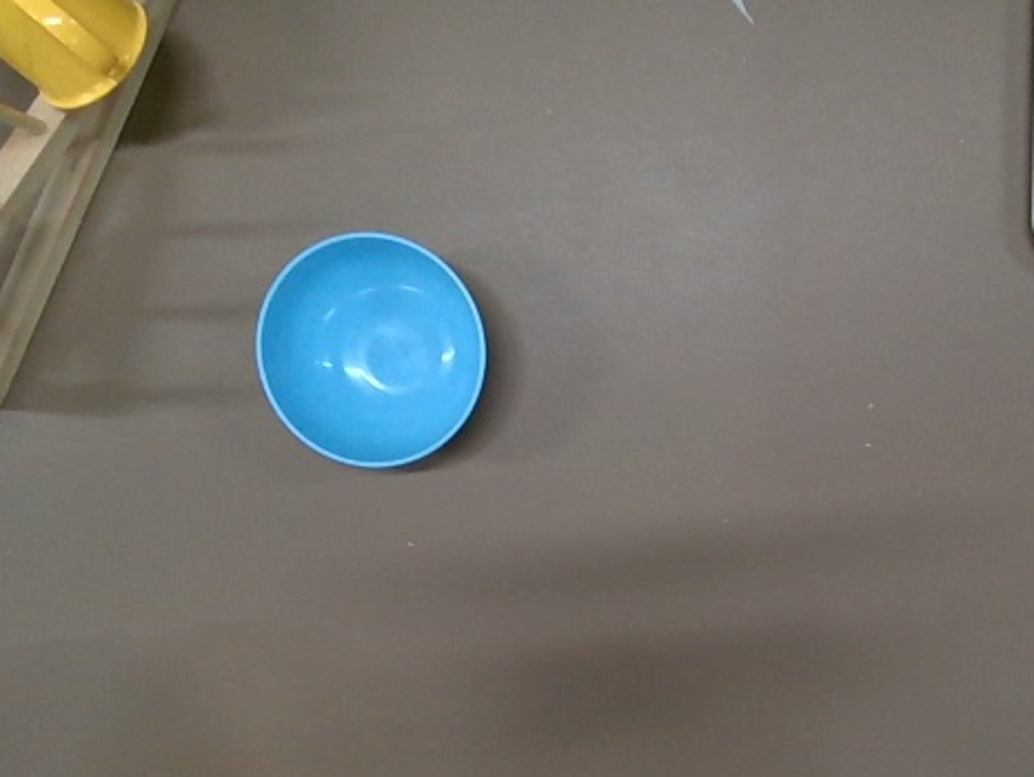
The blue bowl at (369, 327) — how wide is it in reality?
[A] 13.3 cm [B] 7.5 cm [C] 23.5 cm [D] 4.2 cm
A
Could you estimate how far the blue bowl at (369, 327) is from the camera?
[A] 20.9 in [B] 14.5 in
A
